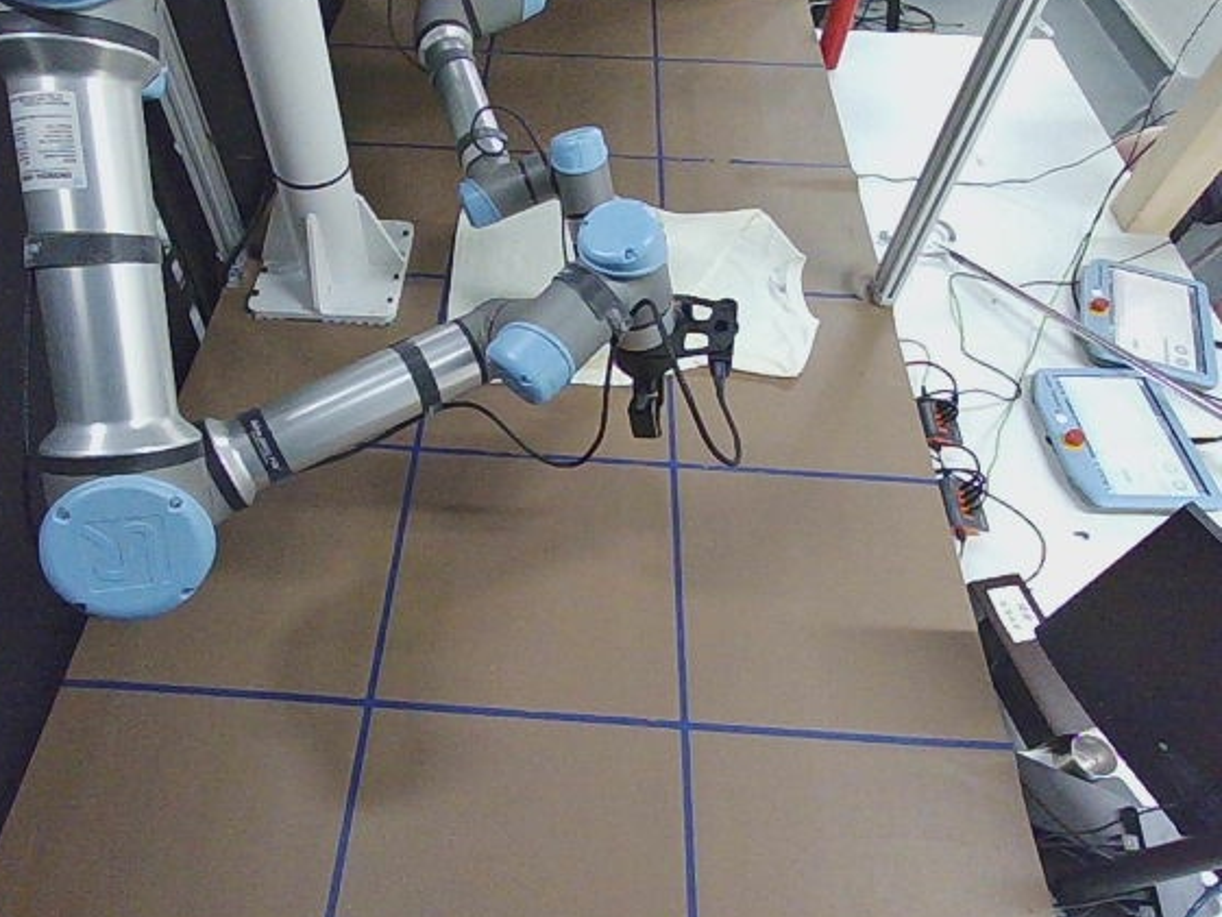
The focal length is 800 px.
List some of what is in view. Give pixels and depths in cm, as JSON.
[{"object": "silver metal cup", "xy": [1090, 748], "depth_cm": 106.9}, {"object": "aluminium frame post", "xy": [1027, 1], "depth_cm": 101.3}, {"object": "black monitor", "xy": [1142, 641], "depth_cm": 86.2}, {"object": "white power strip box", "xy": [1011, 604], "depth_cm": 113.9}, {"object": "wooden board", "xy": [1179, 162], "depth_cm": 159.4}]
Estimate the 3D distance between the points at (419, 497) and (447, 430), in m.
0.133
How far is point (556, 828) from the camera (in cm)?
93.5
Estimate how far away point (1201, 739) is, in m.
0.830
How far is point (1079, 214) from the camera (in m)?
1.756
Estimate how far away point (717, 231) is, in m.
1.540
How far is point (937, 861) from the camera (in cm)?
91.4
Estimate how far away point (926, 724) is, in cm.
100.5
